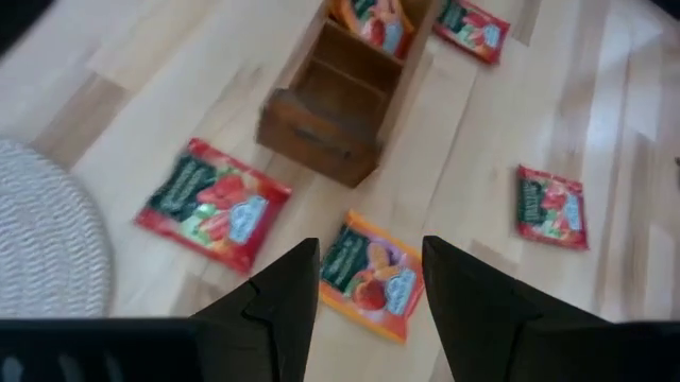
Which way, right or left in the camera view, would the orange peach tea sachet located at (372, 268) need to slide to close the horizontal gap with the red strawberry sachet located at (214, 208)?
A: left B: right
A: left

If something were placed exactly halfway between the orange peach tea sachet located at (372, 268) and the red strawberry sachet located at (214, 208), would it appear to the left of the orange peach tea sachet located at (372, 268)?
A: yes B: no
A: yes

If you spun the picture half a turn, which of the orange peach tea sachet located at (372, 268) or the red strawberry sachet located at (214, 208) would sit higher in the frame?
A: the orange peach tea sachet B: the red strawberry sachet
A: the orange peach tea sachet

